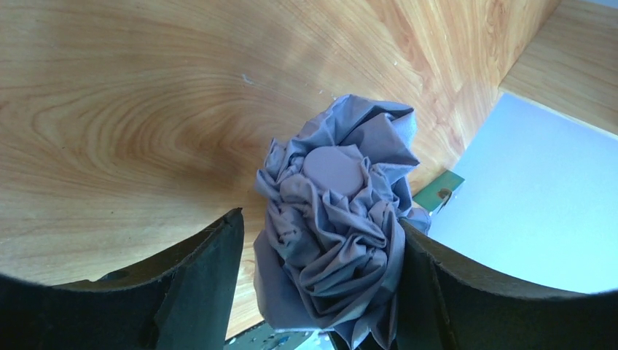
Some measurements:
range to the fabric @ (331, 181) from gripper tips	42 mm
